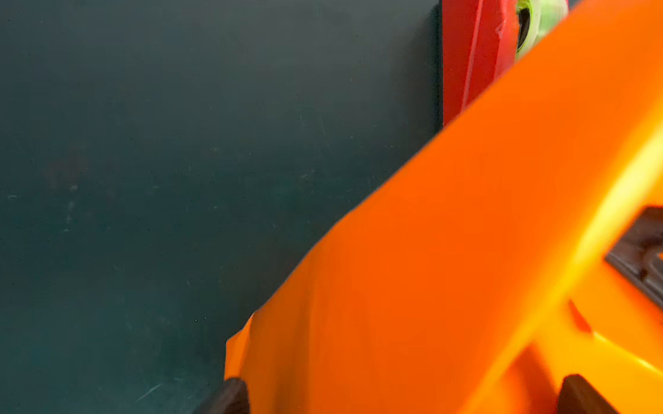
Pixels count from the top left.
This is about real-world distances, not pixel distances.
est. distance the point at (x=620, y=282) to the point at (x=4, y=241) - 240 mm
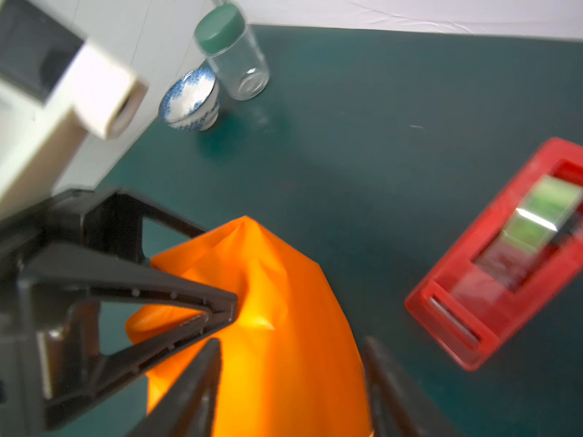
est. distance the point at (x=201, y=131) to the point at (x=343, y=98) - 262 mm
